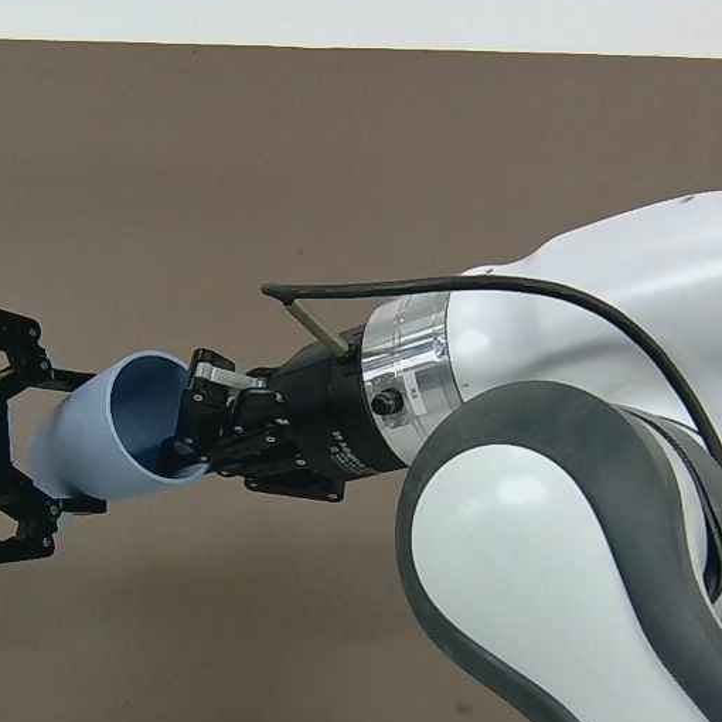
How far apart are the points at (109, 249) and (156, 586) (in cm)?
30.8
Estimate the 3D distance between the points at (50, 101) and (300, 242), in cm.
26.4
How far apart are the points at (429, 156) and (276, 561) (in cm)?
39.5
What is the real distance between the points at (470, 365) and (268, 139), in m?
0.555
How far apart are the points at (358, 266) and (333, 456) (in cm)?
43.6
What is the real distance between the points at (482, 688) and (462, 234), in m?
0.408
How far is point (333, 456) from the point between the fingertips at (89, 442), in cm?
17.5
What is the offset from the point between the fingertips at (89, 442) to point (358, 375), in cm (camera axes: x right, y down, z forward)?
15.3, -2.4, -13.0
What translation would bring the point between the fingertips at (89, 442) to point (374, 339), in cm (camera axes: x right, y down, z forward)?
16.0, -4.0, -13.7
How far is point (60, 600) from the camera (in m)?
0.845
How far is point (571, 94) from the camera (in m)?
0.887
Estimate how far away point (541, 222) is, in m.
0.878
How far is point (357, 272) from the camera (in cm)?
87.2
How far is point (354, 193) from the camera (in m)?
0.879
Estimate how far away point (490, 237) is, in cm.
87.5
